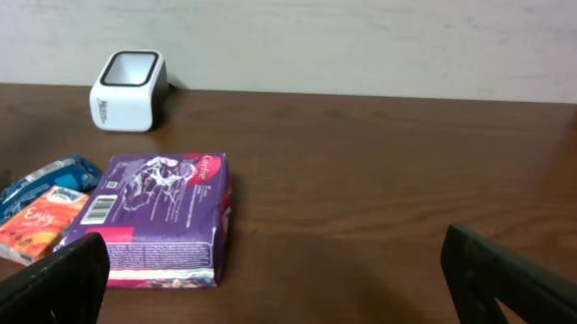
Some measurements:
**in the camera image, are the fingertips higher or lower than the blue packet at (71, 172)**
The fingertips are lower in the camera image.

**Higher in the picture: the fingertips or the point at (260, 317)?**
The fingertips are higher in the picture.

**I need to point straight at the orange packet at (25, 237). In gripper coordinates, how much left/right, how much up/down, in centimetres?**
You'd move 20.2 cm left and 11.6 cm down.

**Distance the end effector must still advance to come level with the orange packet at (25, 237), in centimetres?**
About 13.9 cm along the axis.

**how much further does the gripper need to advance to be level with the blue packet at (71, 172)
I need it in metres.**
I'd say 0.228 m.

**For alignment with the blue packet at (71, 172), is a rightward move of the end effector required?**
no

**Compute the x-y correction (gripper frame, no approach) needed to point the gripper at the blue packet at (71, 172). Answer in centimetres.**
Shift 21.0 cm left and 10.5 cm down.

